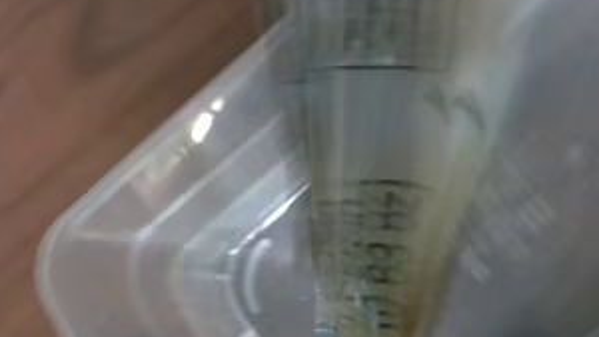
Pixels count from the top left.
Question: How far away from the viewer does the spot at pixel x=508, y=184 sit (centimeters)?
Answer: 24.6 cm.

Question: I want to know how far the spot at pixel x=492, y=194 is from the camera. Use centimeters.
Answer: 24.7 cm.

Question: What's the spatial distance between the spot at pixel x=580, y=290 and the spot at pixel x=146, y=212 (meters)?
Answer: 0.158 m.

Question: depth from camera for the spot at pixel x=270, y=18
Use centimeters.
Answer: 30.3 cm.

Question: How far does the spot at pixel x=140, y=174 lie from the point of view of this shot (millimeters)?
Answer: 198 mm.

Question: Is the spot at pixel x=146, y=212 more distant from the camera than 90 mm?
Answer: Yes.

